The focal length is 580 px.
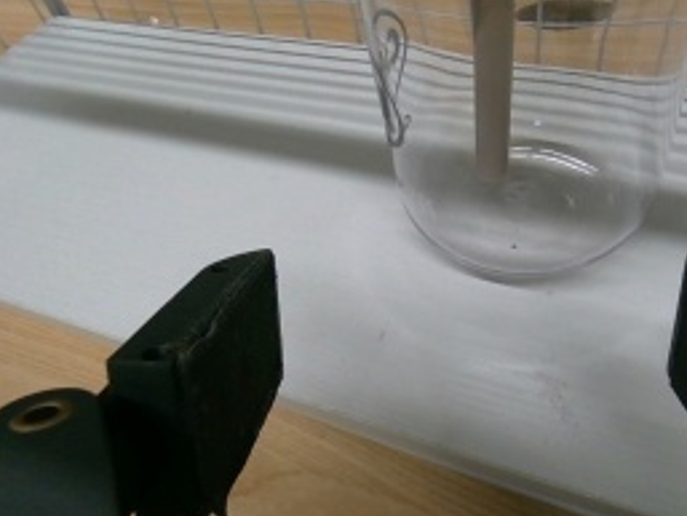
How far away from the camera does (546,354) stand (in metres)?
0.139

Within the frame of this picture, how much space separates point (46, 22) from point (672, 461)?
1.145 feet

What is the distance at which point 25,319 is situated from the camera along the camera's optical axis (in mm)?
212

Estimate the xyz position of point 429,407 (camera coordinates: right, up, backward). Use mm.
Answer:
(21, -36, -138)

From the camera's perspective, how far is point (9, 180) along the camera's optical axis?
24.1cm

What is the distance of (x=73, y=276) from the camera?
197mm

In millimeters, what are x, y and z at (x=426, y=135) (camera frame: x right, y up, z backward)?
(19, 27, -127)

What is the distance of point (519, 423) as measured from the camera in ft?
0.424

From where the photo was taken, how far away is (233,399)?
7.8cm

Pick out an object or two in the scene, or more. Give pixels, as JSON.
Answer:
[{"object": "clear glass jar", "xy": [517, 121]}]

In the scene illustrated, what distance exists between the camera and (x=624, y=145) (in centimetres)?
12.2

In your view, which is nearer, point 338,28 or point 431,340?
point 431,340

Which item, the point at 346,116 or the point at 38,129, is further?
the point at 38,129

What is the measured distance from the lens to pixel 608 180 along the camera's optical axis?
128 mm

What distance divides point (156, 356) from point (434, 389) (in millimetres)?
86

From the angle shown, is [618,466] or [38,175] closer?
[618,466]

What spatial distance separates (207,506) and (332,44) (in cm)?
22.2

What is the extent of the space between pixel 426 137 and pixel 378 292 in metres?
0.051
